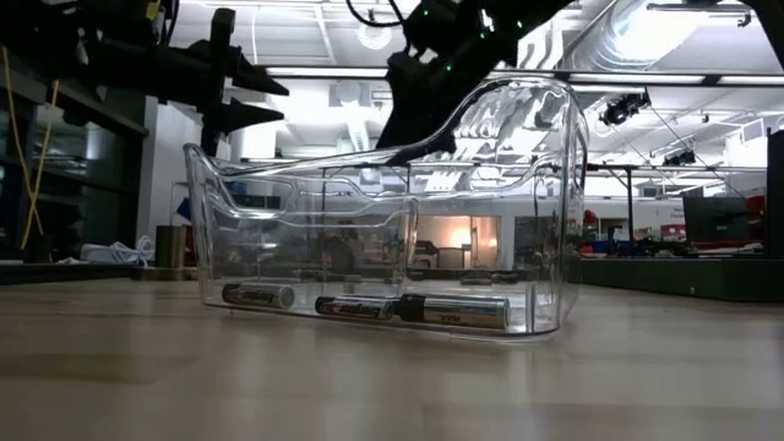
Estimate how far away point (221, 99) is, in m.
0.509
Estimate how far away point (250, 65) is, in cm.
49.9
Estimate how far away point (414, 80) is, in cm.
43.3
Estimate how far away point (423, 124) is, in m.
0.490
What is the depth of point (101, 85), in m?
0.445
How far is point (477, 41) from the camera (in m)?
0.501
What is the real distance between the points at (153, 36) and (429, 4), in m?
0.348
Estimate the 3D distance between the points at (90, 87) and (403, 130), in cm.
34.8
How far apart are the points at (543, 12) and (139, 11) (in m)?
0.476
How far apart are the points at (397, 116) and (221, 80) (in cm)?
22.1
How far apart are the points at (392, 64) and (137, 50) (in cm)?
28.5
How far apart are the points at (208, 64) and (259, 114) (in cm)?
8.1
